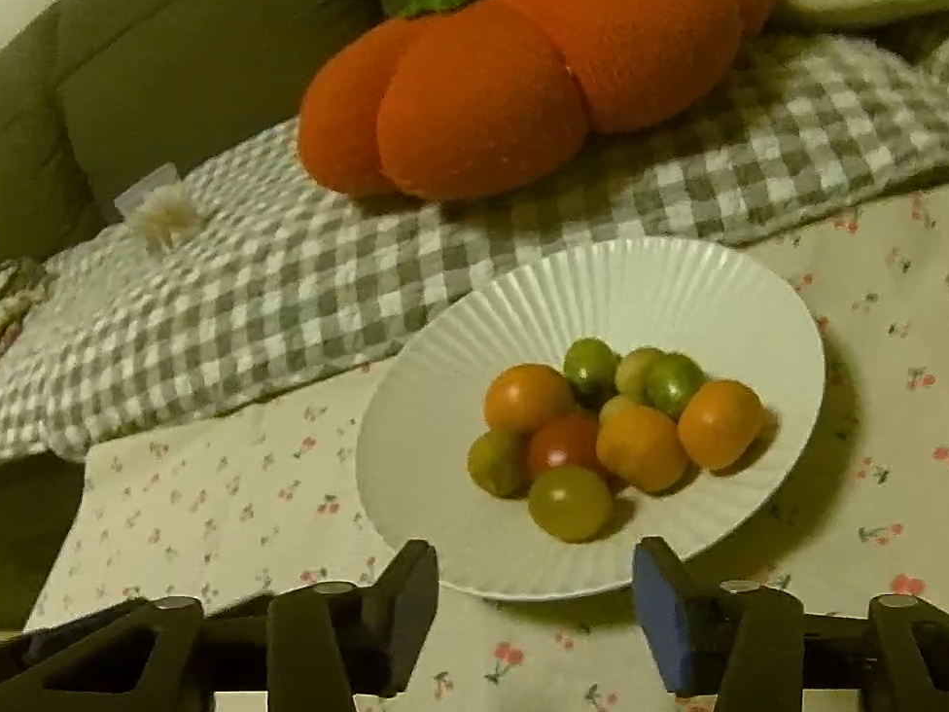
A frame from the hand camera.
Which is horizontally closer to the left edge of the image, the green fruit located at x=494, y=462 or the small orange fruit located at x=720, y=422? The green fruit.
A tool is carried from the green fruit located at x=494, y=462 straight over to the small orange fruit located at x=720, y=422. Does it head left or right in the picture? Right.
